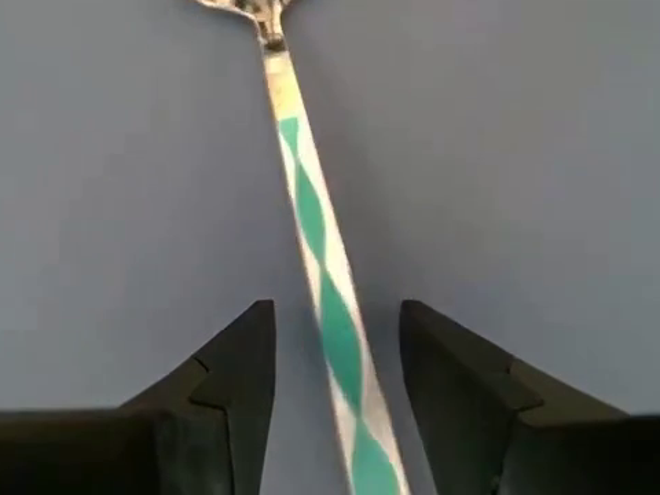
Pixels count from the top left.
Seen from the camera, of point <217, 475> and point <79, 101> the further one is point <79, 101>.
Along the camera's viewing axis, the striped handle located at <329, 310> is 11.9 cm out.
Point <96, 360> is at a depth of 12.4 cm.
